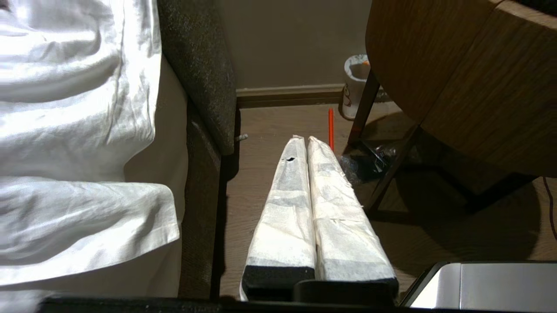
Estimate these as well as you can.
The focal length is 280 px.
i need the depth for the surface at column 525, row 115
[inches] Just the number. 9.8
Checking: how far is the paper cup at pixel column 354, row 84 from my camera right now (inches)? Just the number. 30.2
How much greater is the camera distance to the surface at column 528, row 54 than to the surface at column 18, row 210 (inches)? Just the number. 1.5
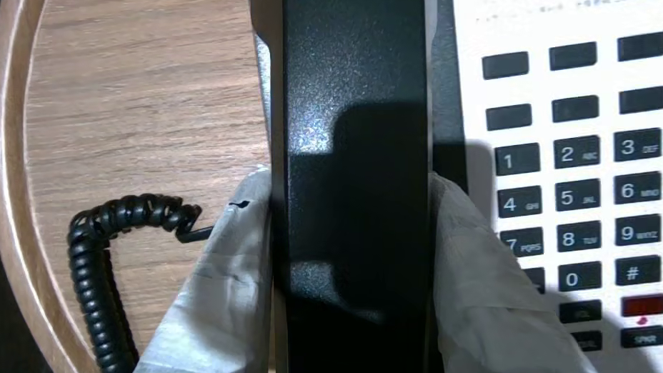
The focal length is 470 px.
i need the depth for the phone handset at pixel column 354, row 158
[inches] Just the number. 4.4
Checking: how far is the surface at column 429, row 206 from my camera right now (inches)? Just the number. 4.4
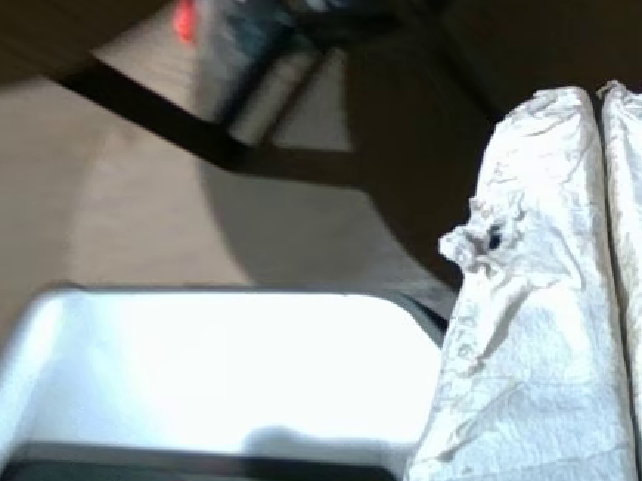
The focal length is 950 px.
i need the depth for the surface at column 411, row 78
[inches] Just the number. 33.8
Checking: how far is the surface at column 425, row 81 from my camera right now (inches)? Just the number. 33.5
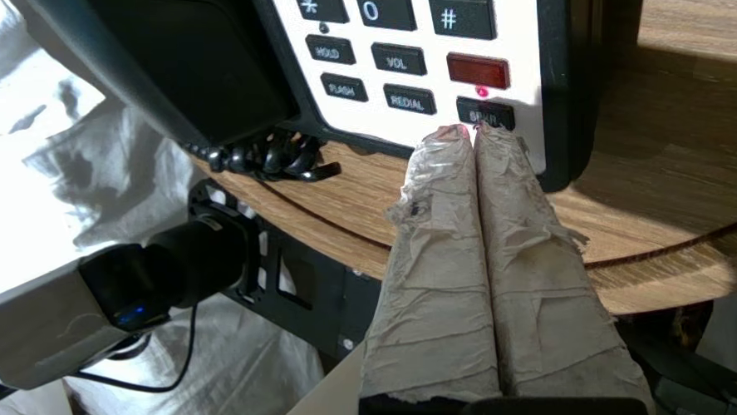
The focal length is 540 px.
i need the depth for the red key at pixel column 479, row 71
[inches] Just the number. 4.8
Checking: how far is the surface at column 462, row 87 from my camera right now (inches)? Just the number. 5.0
